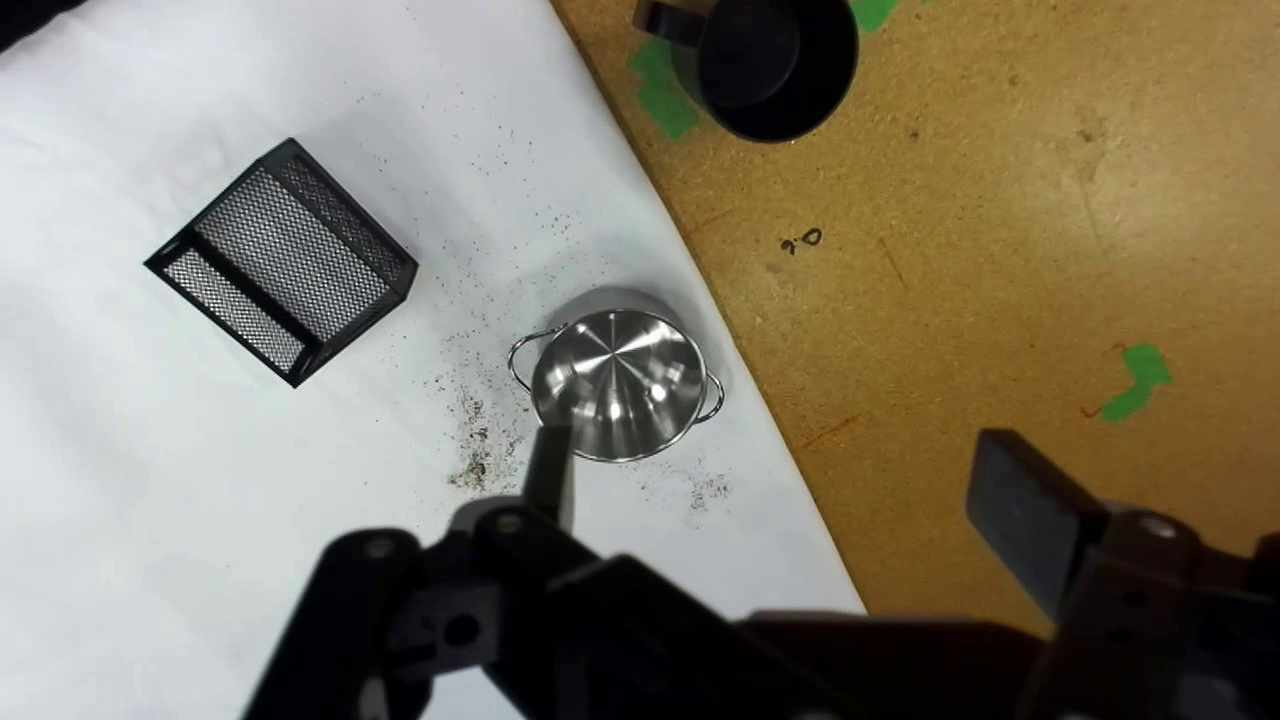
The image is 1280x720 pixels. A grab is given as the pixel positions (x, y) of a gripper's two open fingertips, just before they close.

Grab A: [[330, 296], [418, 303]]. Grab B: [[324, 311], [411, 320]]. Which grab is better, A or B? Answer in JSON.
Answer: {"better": "B", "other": "slips"}

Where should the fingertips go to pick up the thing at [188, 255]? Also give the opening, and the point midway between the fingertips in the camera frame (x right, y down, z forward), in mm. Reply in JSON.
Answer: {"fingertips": [[286, 287], [289, 395]], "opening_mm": 85, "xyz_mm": [-246, -14, 512]}

